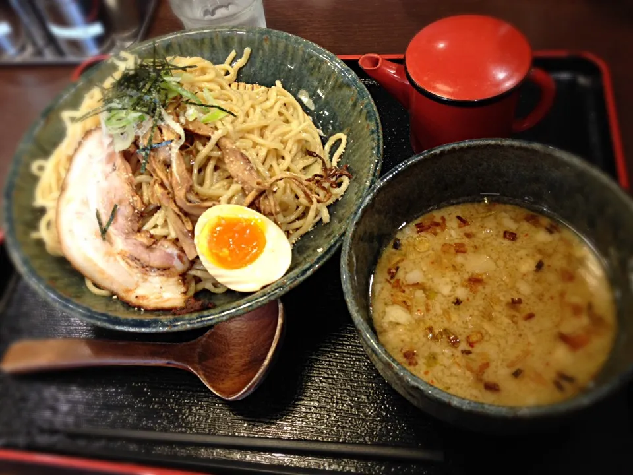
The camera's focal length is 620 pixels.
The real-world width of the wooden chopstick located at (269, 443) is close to 0.7 centimetres.
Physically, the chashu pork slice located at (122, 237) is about 11.2 centimetres in length.
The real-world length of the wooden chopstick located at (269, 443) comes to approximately 21.1 centimetres.
